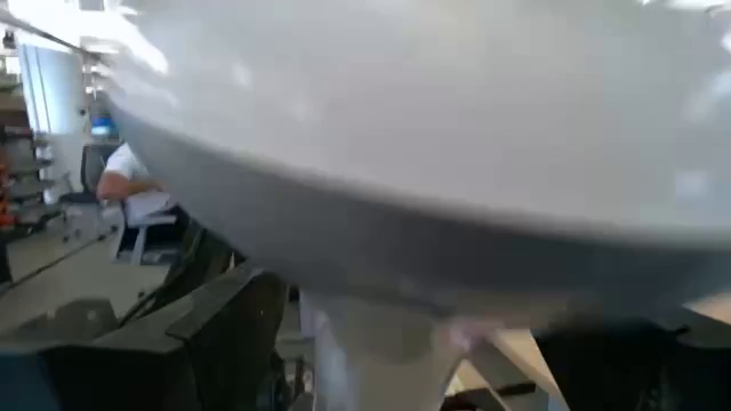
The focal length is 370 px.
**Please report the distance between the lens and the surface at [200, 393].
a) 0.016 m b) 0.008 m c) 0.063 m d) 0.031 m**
c) 0.063 m

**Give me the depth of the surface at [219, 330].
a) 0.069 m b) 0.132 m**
a) 0.069 m

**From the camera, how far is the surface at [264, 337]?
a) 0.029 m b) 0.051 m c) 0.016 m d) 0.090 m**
d) 0.090 m

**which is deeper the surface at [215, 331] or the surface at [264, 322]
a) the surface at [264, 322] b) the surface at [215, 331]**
a) the surface at [264, 322]

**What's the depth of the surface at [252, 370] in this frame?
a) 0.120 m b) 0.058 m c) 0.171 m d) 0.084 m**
d) 0.084 m

